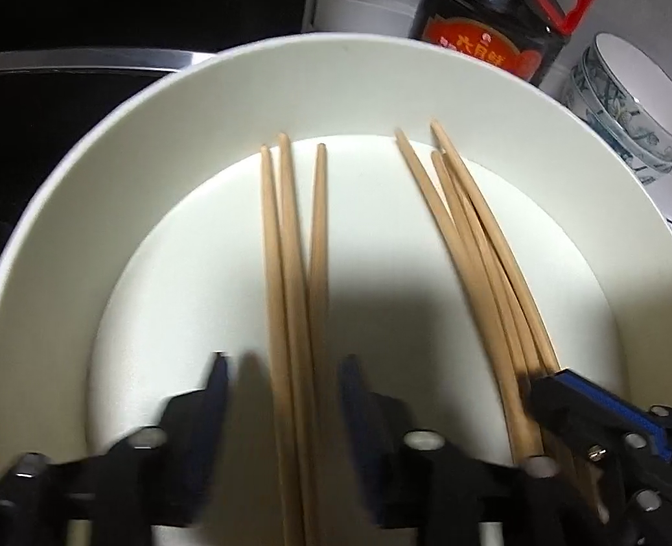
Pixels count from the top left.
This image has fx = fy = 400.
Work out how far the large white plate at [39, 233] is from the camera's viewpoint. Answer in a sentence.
It's 9 cm away.

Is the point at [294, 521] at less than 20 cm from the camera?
yes

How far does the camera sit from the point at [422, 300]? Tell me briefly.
17 cm.

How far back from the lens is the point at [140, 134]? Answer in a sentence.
That's 12 cm.

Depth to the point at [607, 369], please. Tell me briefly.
Depth: 18 cm.

